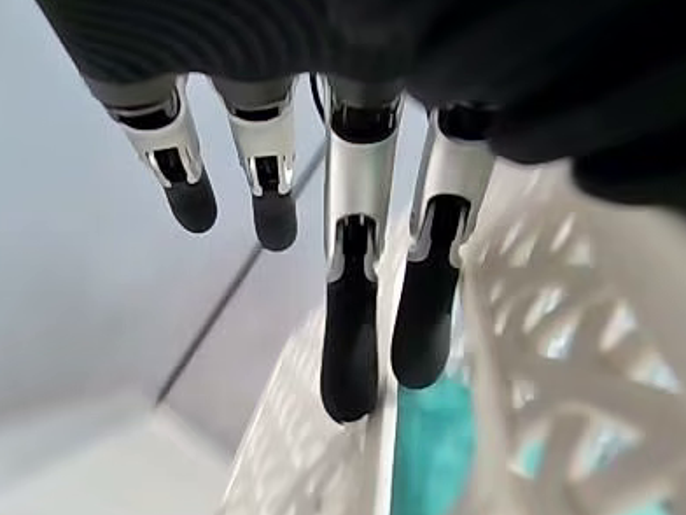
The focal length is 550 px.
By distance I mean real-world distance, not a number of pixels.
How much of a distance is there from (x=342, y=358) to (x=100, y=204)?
494 mm

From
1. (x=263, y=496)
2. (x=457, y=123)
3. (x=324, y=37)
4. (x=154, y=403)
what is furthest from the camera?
(x=154, y=403)

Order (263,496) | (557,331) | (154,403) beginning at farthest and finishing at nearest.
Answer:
(154,403)
(263,496)
(557,331)

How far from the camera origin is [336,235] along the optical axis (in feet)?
0.410

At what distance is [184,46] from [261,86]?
0.015 m

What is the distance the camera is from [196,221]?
162 millimetres

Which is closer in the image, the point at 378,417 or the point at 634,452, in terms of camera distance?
the point at 634,452

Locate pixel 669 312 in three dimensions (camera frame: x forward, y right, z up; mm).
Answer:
(83, 48, -8)

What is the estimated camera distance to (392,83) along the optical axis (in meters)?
0.076

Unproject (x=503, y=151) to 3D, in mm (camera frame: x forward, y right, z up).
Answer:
(71, 20, 13)

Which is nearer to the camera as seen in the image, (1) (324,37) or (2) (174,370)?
(1) (324,37)

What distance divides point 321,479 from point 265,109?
0.345 ft

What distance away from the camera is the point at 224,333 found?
0.534 meters

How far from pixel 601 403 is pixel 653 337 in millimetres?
16

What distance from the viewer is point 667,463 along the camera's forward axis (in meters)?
0.078

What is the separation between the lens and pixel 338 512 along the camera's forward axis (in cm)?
13.3

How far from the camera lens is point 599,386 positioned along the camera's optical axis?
0.099m

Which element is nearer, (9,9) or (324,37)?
(324,37)

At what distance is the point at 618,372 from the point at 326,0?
81 millimetres

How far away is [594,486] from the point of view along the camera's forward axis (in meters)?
0.083

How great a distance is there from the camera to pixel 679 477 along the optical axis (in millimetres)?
73

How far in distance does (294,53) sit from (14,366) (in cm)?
55.1

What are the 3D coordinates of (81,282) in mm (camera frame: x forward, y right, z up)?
(528, -255, -25)
